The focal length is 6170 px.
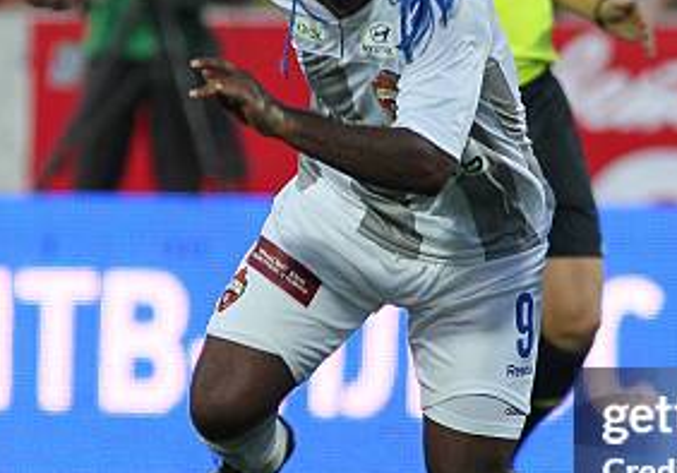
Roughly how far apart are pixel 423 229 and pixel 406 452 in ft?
29.4

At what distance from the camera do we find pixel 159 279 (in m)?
25.1

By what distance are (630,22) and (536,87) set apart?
37cm

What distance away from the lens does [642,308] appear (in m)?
25.2

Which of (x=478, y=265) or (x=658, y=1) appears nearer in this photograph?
(x=478, y=265)

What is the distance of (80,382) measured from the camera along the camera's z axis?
81.2 ft

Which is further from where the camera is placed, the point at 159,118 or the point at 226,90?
the point at 159,118

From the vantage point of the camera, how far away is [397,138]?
1446 cm

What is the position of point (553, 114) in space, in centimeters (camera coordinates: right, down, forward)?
(71, -40, 2023)

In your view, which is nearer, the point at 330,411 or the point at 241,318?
the point at 241,318

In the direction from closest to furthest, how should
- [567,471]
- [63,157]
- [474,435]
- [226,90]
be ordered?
[226,90] → [474,435] → [567,471] → [63,157]

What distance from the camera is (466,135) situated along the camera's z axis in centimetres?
1487

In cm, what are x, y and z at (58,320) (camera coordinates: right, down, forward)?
(-113, 34, 2497)

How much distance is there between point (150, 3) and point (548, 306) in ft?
35.8

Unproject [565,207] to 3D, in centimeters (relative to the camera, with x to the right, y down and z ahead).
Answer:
(75, -9, 2027)

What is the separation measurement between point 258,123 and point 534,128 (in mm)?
6811

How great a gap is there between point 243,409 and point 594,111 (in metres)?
17.8

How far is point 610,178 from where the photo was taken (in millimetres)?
33482

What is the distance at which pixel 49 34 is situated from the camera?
3444 centimetres

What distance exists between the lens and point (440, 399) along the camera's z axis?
619 inches

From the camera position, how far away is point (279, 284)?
15997 millimetres

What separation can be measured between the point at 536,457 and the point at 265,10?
1037cm

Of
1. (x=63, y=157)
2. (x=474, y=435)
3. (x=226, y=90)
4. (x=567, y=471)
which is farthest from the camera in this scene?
(x=63, y=157)
